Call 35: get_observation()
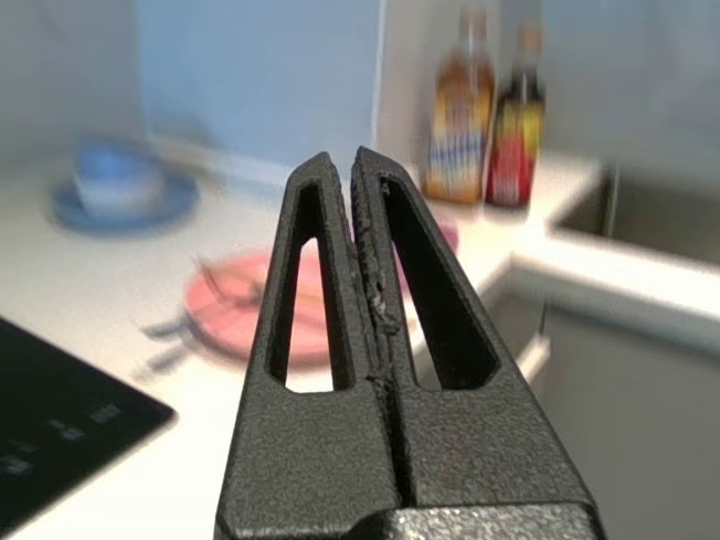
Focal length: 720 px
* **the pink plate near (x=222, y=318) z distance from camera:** 66.6 cm
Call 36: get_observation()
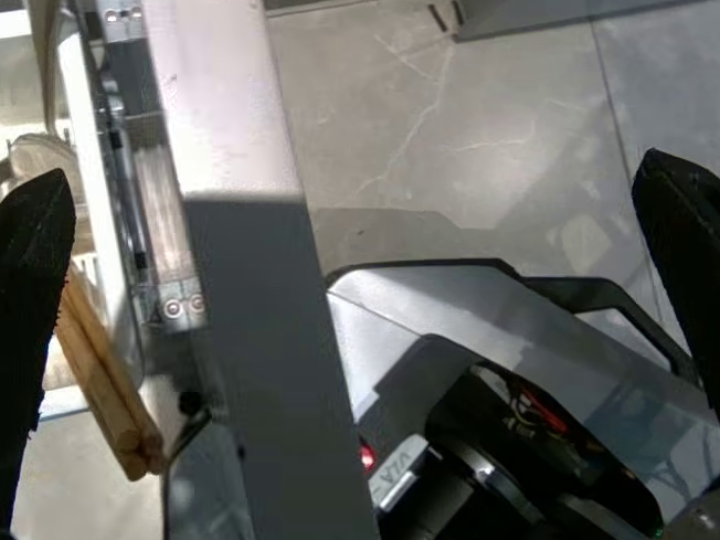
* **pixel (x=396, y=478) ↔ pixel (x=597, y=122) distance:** 53.7 cm
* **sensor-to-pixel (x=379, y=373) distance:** 62.0 cm
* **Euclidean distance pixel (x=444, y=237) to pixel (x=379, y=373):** 30.1 cm
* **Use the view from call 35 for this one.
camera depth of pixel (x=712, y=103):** 125.6 cm
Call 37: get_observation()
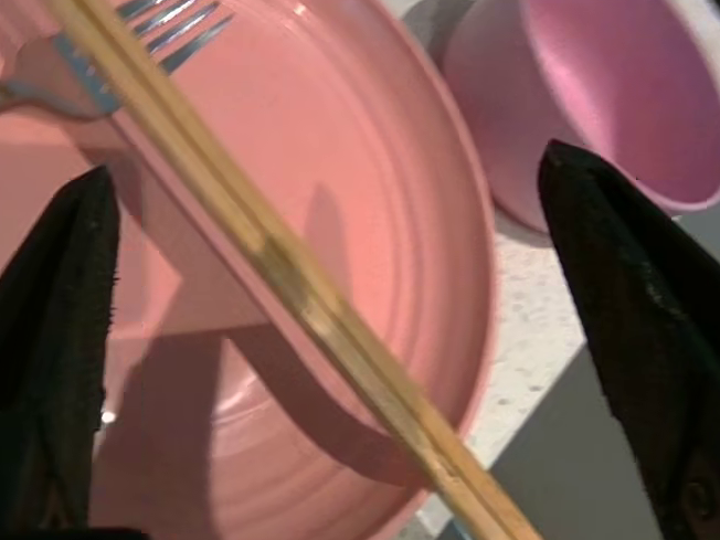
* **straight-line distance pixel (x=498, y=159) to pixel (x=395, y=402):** 12.4 cm
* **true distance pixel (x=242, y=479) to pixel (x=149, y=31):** 14.2 cm
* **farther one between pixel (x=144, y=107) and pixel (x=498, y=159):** Pixel (x=498, y=159)
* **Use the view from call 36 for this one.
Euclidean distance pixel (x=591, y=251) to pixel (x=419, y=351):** 39.4 cm
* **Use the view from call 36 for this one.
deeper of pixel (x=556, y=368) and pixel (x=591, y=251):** Pixel (x=591, y=251)
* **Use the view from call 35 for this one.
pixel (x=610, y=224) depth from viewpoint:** 132.1 cm
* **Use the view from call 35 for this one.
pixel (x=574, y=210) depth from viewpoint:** 109.7 cm
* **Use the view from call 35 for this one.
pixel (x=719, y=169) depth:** 126.9 cm
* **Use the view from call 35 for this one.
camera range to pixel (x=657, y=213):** 128.0 cm
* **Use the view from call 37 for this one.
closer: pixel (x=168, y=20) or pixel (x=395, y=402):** Pixel (x=395, y=402)
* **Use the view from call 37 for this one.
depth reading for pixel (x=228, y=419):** 20.3 cm
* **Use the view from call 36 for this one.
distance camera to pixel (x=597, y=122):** 92.2 cm
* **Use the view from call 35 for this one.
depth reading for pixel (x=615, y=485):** 95.3 cm
